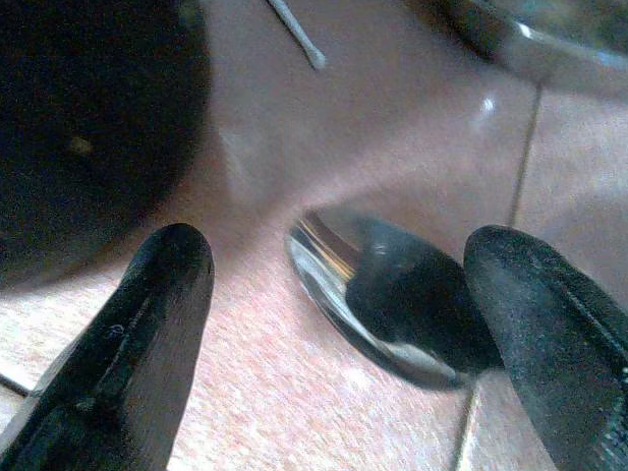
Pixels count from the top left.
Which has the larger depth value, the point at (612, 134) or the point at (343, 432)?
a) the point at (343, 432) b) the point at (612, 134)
b
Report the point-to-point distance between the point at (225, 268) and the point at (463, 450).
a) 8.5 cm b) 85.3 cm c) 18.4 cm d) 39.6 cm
a
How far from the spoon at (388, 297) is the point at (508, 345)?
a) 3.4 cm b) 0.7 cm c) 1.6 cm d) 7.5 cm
a
